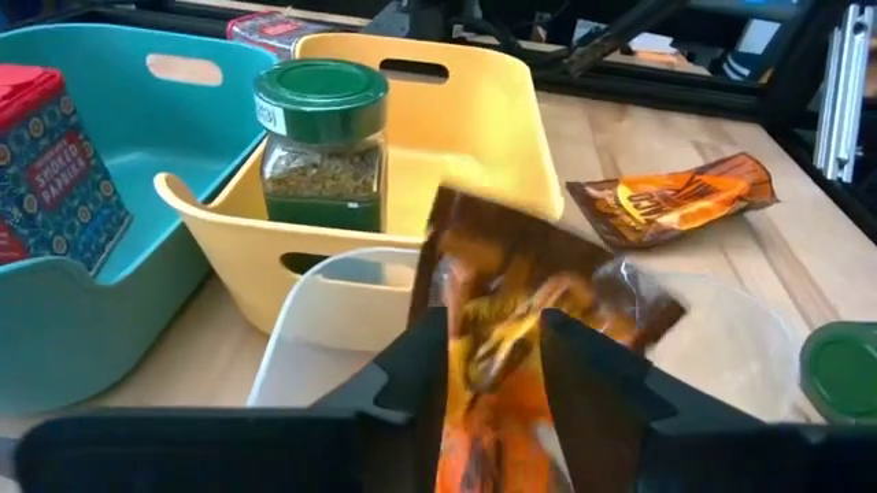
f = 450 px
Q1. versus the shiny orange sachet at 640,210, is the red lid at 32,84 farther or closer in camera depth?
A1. closer

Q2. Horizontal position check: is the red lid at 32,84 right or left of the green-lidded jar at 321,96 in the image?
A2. left

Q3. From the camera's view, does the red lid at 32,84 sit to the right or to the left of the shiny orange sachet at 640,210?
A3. left

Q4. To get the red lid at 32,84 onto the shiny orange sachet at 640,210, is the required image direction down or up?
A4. down

